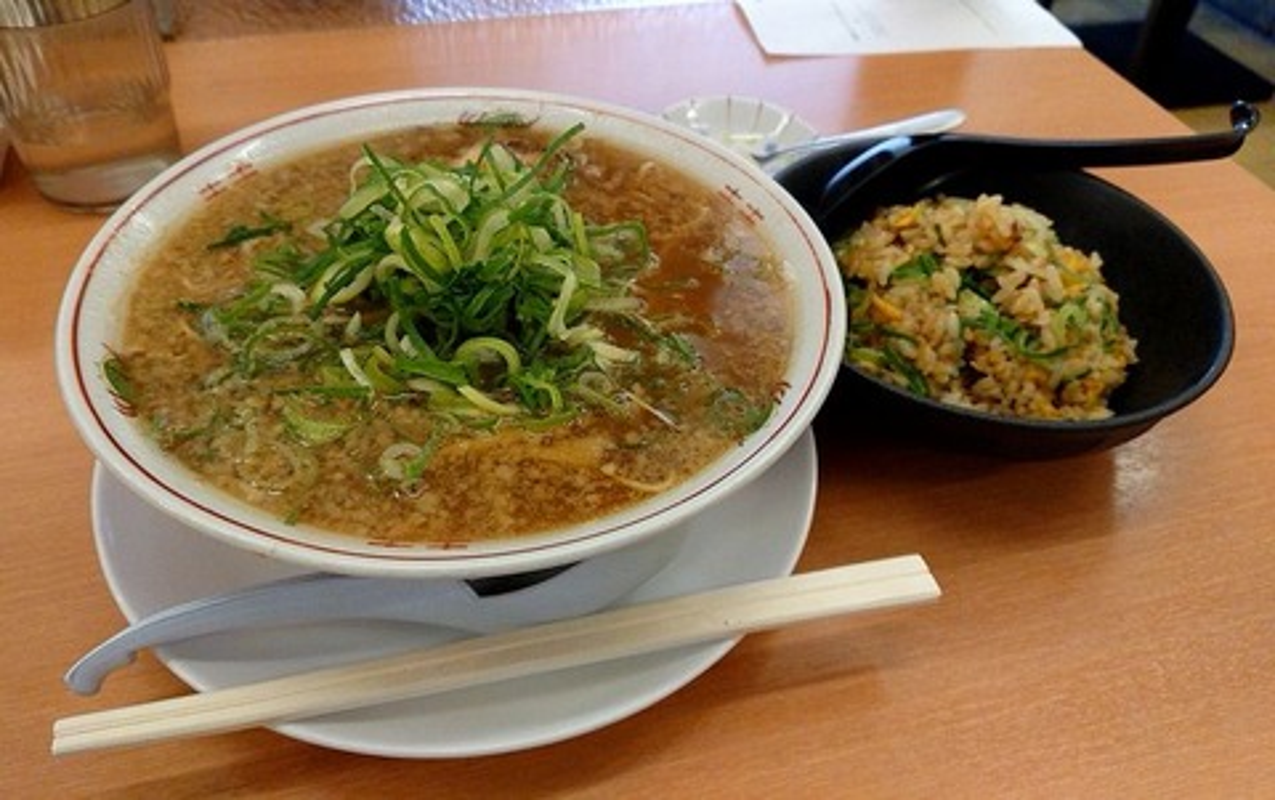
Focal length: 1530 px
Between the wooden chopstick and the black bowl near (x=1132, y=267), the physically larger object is the wooden chopstick.
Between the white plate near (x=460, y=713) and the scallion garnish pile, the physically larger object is the white plate.
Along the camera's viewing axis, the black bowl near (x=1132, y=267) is 48 cm out.
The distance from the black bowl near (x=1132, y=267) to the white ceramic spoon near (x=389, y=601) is 26 cm.
